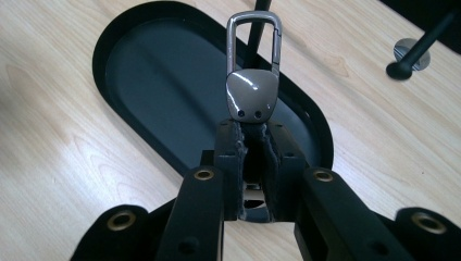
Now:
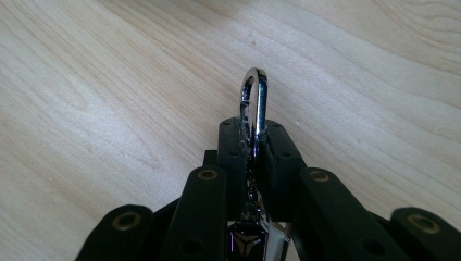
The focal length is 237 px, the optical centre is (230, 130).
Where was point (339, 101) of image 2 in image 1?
out of view
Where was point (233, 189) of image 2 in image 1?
on the gripper
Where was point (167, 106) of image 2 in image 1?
out of view
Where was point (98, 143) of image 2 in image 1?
out of view
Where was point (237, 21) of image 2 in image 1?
[275, 234]
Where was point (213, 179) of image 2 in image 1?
on the gripper
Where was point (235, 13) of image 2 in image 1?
[275, 230]
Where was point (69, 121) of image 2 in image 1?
out of view
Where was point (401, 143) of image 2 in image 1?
out of view
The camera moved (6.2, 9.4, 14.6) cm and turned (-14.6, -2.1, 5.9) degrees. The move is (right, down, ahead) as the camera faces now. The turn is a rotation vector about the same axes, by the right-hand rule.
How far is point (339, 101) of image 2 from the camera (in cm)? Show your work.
Match in image 1: out of view, so can't triangulate
Depth by eye ≈ 12.1 cm
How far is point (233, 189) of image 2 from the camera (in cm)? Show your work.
Match in image 1: it moves with the camera, so can't triangulate
Depth by eye ≈ 8.1 cm
